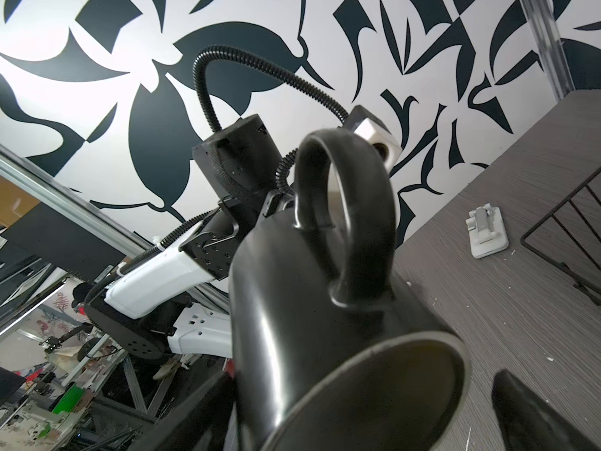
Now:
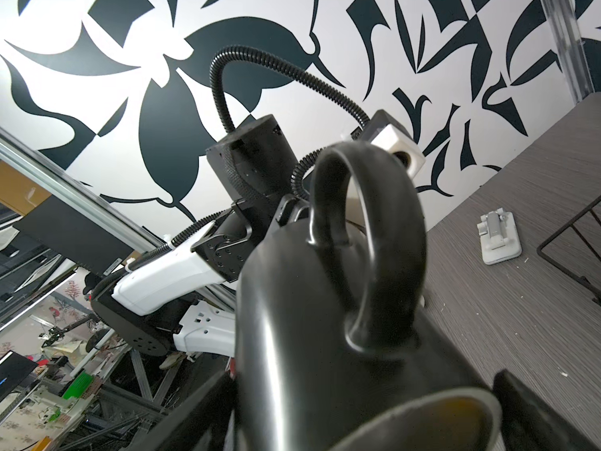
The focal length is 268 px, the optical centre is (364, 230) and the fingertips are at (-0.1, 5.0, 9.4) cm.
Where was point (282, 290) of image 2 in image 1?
[271, 272]
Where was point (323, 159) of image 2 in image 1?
[303, 147]
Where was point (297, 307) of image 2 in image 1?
[286, 283]
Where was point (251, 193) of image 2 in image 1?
[238, 190]
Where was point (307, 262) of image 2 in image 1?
[294, 245]
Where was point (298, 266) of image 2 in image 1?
[286, 250]
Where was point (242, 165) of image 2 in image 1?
[228, 163]
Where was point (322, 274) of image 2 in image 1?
[308, 253]
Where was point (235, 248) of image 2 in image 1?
[221, 245]
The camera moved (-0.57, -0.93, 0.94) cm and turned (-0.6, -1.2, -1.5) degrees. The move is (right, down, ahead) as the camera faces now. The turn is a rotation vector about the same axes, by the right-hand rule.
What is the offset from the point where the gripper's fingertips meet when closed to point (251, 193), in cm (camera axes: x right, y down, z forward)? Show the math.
Same point in image 1: (238, 190)
Lens distortion: small
Corrected for the turn = (238, 190) rotated by (0.6, 1.2, 1.5) degrees = (246, 184)
Parallax in y = 184 - 193 = -9 px, too small to triangulate
Depth by eye: about 24.2 cm
Right of the camera: about -10.2 cm
Down from the camera: about -3.1 cm
From the fingertips = (right, down, depth) - fingertips = (-10.2, -3.1, 24.2) - (-0.1, 5.0, 9.4) = (-10.1, -8.1, 14.8) cm
If I closed now, would that point be between the fingertips? no
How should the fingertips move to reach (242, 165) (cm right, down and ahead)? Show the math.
Same point in image 1: (228, 163)
Lens distortion: small
Corrected for the turn = (228, 163) rotated by (0.6, 1.2, 1.5) degrees = (236, 157)
Parallax in y = 157 - 165 = -8 px, too small to triangulate
Depth by eye: about 22.6 cm
Right of the camera: about -10.3 cm
Down from the camera: about -5.1 cm
From the fingertips = (right, down, depth) - fingertips = (-10.3, -5.1, 22.6) - (-0.1, 5.0, 9.4) = (-10.2, -10.1, 13.2) cm
If I closed now, would that point be between the fingertips? no
